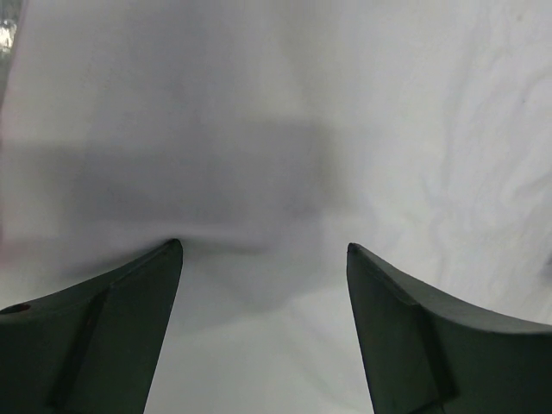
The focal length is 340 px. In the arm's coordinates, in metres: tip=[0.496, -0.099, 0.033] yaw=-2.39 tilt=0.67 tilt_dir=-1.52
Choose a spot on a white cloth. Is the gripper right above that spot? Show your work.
White cloth: at (319, 125)
Where the gripper would land: (245, 232)
Error right in the picture ≈ 0.037 m
Error up in the picture ≈ 0.050 m
Picture right, in the arm's axes = (cos(yaw), sin(yaw)) = (cos(-2.39), sin(-2.39)) = (-0.731, -0.683)
Picture up, in the arm's axes = (-sin(yaw), cos(yaw)) = (0.683, -0.731)
Move = error right * picture right + error up * picture up = 0.037 * (-0.731, -0.683) + 0.050 * (0.683, -0.731) = (0.007, -0.062) m
Goal = tip + move = (0.496, -0.099) + (0.007, -0.062) = (0.503, -0.161) m
Length of the move = sqrt(0.007^2 + (-0.062)^2) = 0.062 m
Lined up (within 0.02 m)? 0.062 >= 0.02, so no
